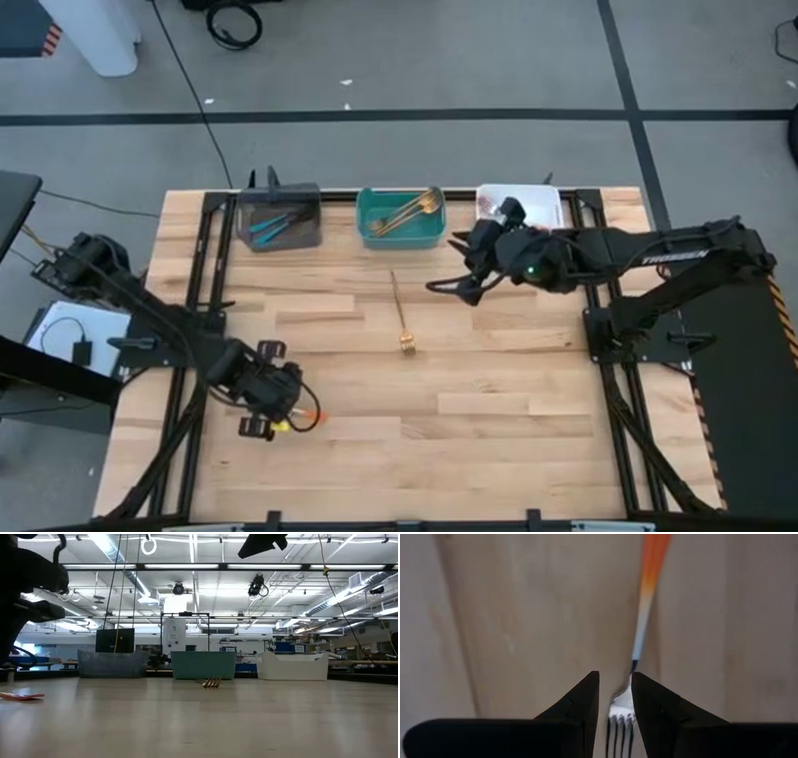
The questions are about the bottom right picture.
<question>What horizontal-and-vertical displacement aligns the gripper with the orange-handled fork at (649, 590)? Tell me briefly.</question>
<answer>Slide 2.3 cm to the right and 4.5 cm up.</answer>
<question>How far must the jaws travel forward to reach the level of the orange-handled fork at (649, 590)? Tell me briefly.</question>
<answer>It's 4.5 cm.</answer>
